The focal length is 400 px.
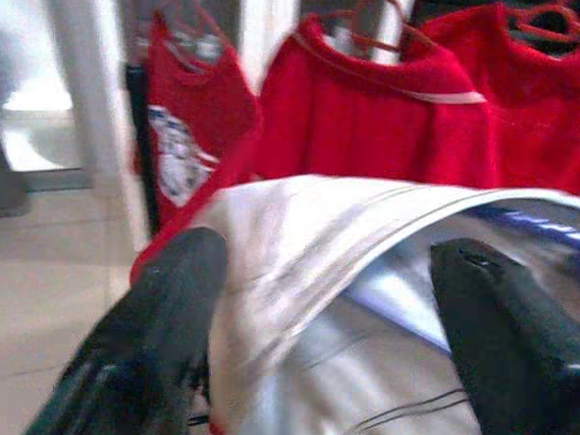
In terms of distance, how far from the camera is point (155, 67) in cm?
50.0

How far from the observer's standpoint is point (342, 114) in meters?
0.581

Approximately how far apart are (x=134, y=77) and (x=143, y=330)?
0.498 m

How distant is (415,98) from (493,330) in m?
0.498

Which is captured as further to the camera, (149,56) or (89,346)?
(149,56)

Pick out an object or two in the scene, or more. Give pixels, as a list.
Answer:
- white cloth [299, 230]

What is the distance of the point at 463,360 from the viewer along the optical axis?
86 millimetres

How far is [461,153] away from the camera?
518 mm

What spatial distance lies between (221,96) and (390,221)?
0.393 m

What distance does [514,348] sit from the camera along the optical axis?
6.7cm

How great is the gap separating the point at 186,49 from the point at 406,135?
0.310 meters

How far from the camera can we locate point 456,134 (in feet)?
1.673

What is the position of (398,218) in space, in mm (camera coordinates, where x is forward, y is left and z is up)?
(136, -37, 0)

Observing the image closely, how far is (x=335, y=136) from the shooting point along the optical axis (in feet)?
1.975

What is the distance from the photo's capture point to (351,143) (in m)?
0.594

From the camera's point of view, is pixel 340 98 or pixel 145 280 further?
pixel 340 98

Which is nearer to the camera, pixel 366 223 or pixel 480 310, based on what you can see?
pixel 480 310

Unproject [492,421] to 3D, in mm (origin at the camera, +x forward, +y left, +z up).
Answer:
(75, -38, -39)
